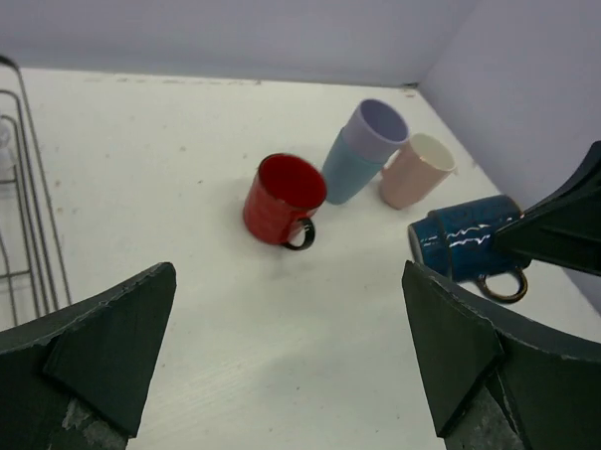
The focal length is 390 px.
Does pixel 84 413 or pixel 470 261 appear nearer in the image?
pixel 84 413

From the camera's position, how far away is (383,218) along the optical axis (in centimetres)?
61.9

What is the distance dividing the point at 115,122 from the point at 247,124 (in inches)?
7.60

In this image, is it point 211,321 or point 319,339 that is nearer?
point 211,321

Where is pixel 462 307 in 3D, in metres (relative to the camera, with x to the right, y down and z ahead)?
(0.042, 0.021, 0.100)

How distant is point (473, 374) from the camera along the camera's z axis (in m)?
0.09

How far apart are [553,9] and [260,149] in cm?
64.0

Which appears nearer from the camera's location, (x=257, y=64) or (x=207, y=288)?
(x=207, y=288)

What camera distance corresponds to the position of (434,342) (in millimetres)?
116

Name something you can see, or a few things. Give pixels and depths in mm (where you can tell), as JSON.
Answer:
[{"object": "blue cup", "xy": [467, 250], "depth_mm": 291}, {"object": "red mug", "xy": [281, 198]}]

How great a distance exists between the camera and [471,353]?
91 millimetres

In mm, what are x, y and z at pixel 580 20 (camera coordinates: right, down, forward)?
(516, -378, 699)

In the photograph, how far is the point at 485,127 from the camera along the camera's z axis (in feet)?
2.89

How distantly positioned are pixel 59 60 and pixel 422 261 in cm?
57.2

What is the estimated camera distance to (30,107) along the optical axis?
0.48 m

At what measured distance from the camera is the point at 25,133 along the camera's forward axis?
1.507ft

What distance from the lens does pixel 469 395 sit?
0.302 ft

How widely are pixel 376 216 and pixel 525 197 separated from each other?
0.43 metres
